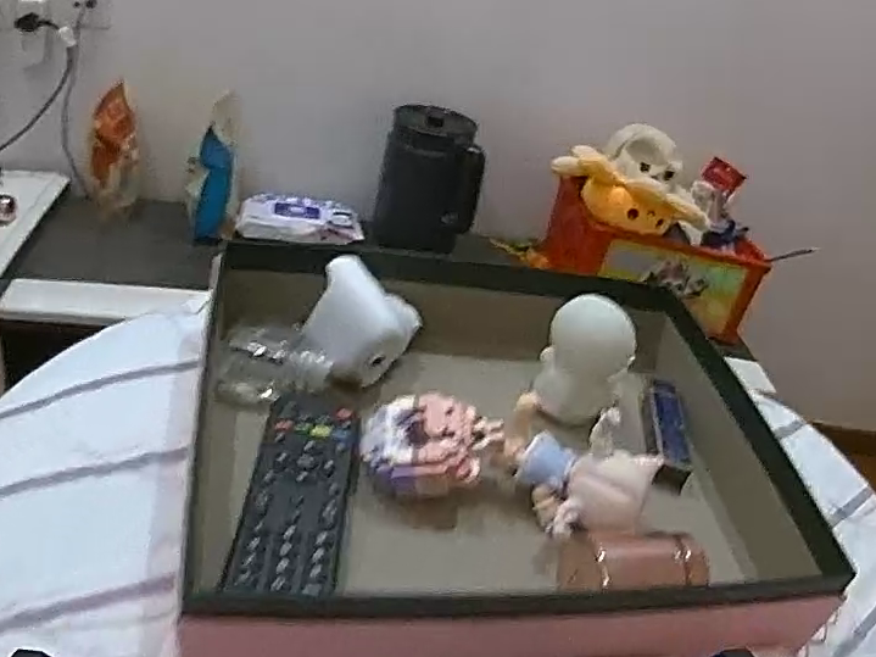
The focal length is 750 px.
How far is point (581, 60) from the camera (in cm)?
107.7
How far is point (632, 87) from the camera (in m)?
1.105
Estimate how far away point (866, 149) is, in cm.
115.6
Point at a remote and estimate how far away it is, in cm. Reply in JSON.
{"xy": [288, 543], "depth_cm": 29.9}
